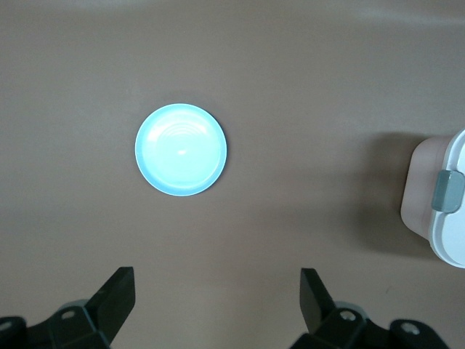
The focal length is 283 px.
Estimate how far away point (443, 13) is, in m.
0.543
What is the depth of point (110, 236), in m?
0.607
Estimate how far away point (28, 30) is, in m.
0.562
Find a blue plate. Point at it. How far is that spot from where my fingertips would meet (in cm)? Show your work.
Where the fingertips would meet: pixel (217, 283), depth ≈ 16.4 cm
Blue plate: pixel (181, 148), depth ≈ 57.5 cm
Ahead = object depth − fingertip depth = 57.5 − 16.4 = 41.1 cm
Right of the fingertips ≈ -9.7 cm
Down from the fingertips ≈ -12.1 cm
Distance = √(ahead² + right² + down²) = √(41.1² + (-9.7)² + (-12.1)²) = 43.9 cm
